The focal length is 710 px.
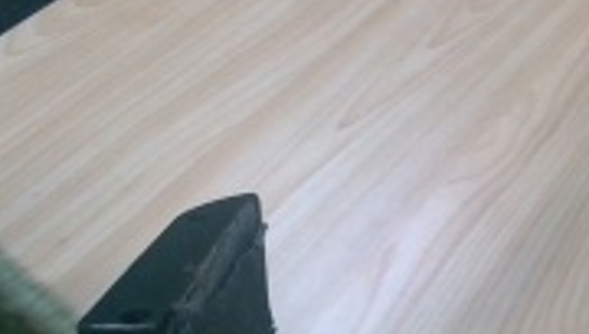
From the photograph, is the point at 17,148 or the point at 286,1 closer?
the point at 17,148

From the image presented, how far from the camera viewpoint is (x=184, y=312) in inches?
3.10

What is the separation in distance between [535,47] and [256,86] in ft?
0.499

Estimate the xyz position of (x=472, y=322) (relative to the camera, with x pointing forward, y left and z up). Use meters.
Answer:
(0.284, -0.074, -0.064)

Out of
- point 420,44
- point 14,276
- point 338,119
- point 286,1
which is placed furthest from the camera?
point 286,1

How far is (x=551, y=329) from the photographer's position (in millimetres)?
278

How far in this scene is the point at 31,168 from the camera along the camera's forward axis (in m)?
0.361

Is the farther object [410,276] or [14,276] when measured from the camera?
[410,276]

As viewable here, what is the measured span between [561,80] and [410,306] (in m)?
0.160

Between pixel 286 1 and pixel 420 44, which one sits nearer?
pixel 420 44

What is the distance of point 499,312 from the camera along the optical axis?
0.286 metres

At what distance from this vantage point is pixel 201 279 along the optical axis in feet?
0.282

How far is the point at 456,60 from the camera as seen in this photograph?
15.11 inches

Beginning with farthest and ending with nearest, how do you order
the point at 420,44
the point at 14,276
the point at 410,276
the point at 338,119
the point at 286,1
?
the point at 286,1 > the point at 420,44 > the point at 338,119 > the point at 410,276 > the point at 14,276

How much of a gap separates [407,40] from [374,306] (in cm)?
16.6

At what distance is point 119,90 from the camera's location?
389 millimetres

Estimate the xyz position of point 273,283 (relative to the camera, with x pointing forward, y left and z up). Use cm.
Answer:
(30.7, 0.8, -5.0)

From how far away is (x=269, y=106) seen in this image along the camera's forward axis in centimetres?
37.3

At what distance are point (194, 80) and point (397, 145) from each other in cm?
11.2

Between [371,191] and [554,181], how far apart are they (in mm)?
88

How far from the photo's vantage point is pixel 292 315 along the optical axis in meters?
0.296

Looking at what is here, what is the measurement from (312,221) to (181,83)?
11.2cm

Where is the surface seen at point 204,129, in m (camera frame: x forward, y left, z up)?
(0.367, 0.042, 0.017)
